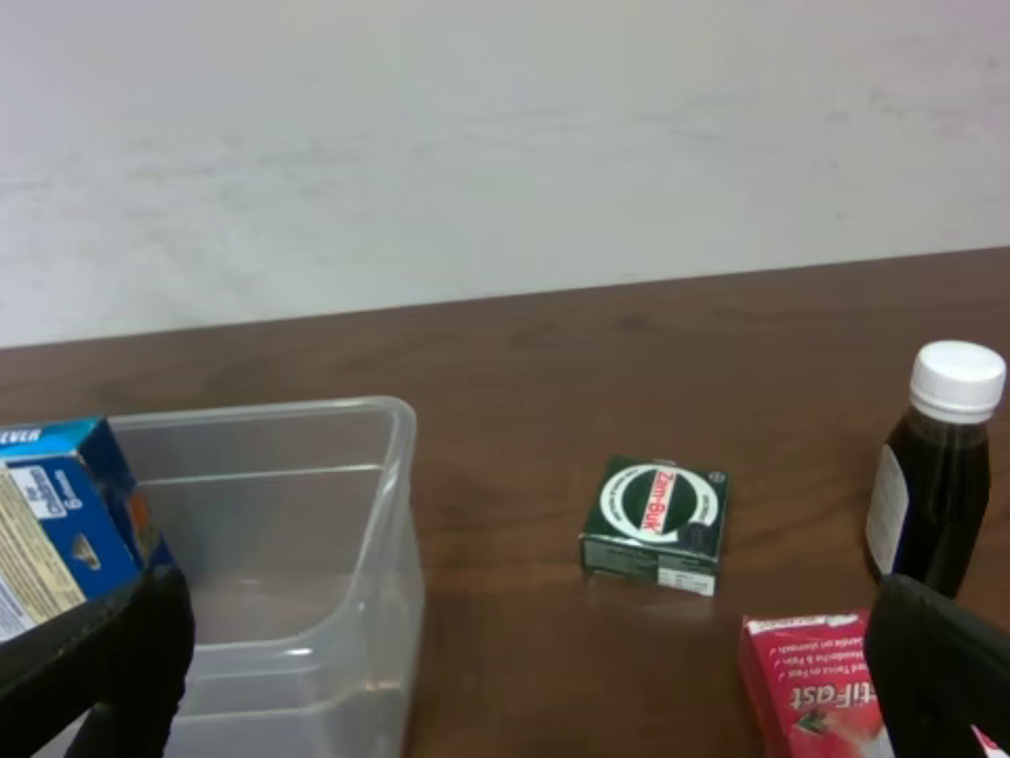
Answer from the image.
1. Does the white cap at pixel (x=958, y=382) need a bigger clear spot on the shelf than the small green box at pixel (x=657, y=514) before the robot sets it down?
no
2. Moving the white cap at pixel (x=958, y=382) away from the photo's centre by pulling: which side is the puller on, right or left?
right
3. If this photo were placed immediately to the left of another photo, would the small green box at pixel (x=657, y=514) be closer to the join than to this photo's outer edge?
yes
